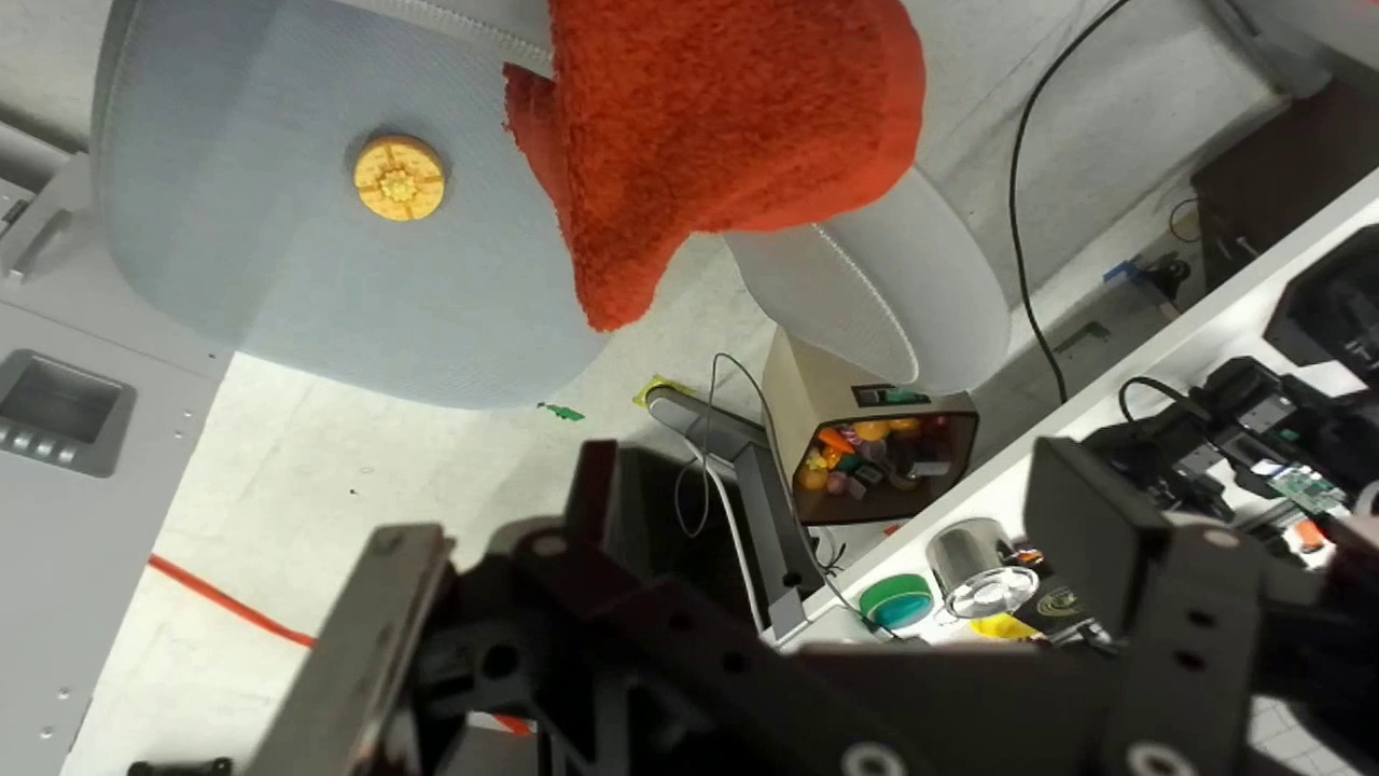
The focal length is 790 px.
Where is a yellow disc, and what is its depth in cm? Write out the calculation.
Location: (399, 178)
Edges: (353, 178), (445, 178)
Span in pixels = 445 - 353 = 92 px
Real span ~ 7.4 cm
Depth = focal length * real span / span in pixels = 790 * 7.4 / 92 = 63.5 cm
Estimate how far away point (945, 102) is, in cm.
113.2
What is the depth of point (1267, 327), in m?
0.67
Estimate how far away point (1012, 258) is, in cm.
133.0
